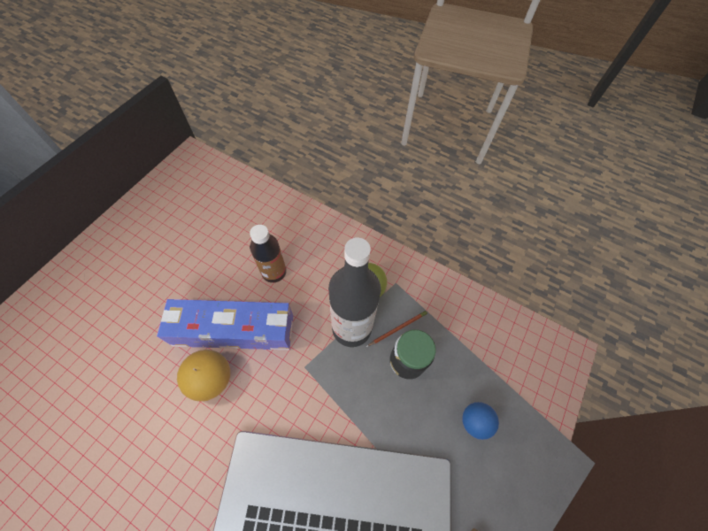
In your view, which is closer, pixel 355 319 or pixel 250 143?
pixel 355 319

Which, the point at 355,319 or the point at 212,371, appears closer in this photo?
the point at 355,319

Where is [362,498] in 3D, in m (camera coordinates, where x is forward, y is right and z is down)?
(0.559, 0.013, 0.357)

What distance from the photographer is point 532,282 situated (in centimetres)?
150.8

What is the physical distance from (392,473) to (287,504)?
167 millimetres

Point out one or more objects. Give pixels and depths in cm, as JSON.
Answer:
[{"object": "jar", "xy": [412, 354], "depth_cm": 57.9}, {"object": "bottle", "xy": [267, 254], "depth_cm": 63.9}, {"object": "ball", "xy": [480, 420], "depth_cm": 57.4}]

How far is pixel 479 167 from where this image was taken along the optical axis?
1787 mm

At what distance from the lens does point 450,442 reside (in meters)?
0.609

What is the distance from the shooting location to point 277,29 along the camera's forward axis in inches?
88.79

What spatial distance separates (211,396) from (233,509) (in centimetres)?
16.6

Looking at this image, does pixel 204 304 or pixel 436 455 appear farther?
pixel 204 304

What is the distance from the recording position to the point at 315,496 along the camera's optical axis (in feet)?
1.832

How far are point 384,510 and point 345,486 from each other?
0.219 ft

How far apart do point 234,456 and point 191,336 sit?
0.667 feet

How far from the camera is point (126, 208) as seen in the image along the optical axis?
807 mm

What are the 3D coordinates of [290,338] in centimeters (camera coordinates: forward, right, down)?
(68.1, -11.8, 13.6)

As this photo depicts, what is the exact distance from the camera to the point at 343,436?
24.04 inches

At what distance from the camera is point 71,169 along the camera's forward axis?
0.694 m
